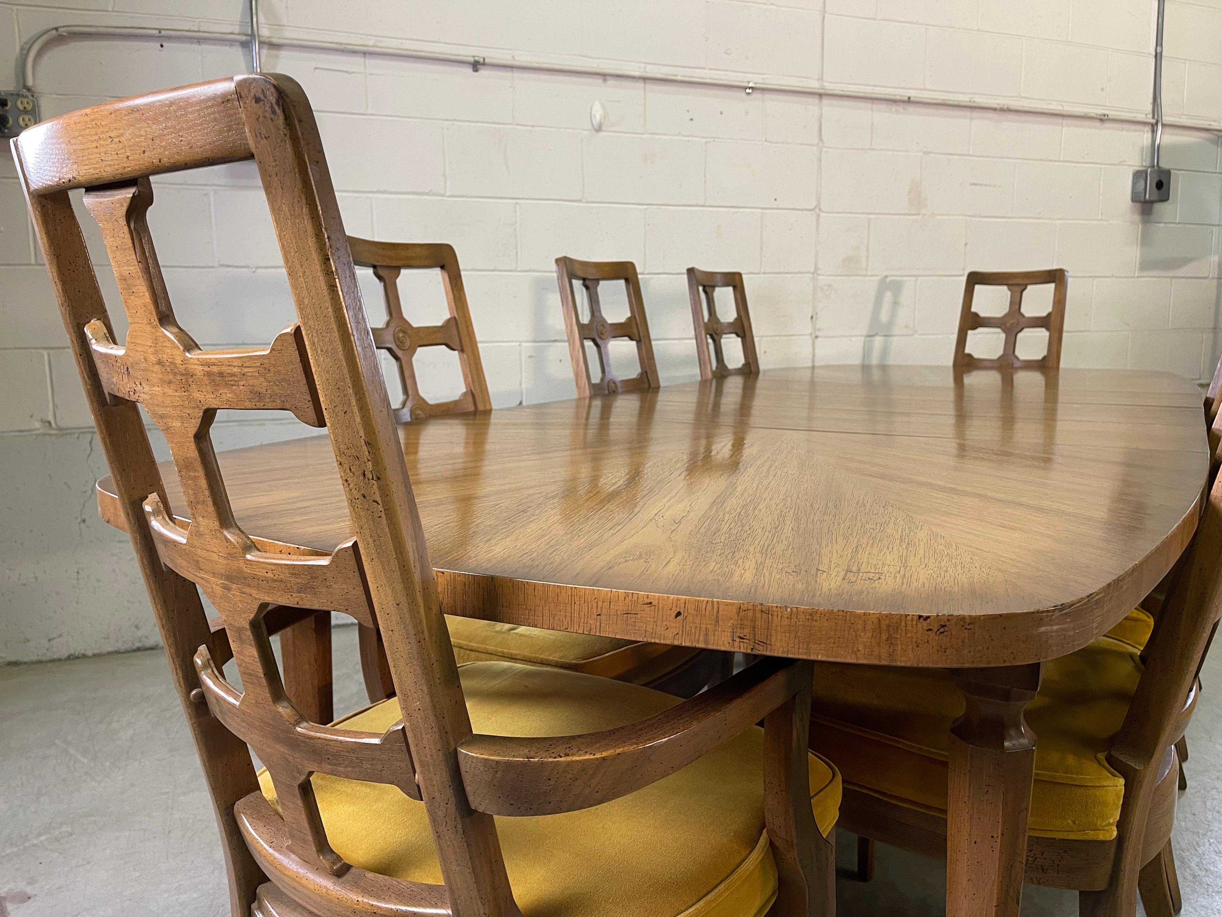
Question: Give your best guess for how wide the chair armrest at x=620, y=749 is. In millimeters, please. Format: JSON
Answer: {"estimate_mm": 53}

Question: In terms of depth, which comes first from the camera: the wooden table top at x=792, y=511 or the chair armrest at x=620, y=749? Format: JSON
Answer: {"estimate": "chair armrest"}

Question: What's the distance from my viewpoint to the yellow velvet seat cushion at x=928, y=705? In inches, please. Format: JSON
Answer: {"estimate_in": 54.4}

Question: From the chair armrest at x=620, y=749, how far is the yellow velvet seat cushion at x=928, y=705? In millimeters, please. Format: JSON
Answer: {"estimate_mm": 576}

